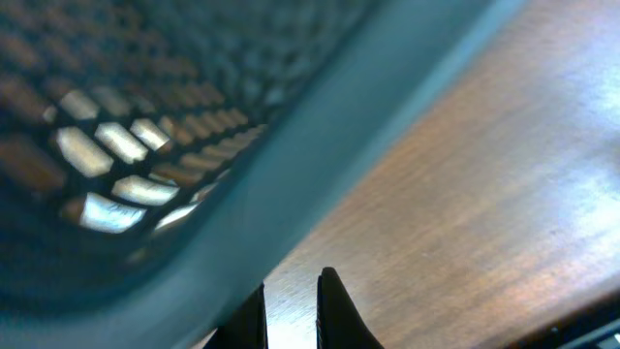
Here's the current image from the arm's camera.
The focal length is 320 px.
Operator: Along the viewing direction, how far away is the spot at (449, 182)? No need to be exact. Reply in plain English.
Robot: Looking through the camera, the spot at (449, 182) is about 12 in away.
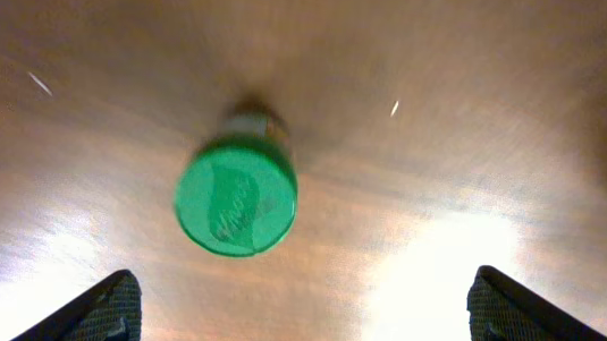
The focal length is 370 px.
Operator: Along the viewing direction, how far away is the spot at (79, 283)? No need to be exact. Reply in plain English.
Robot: Looking through the camera, the spot at (79, 283) is about 12 in away.
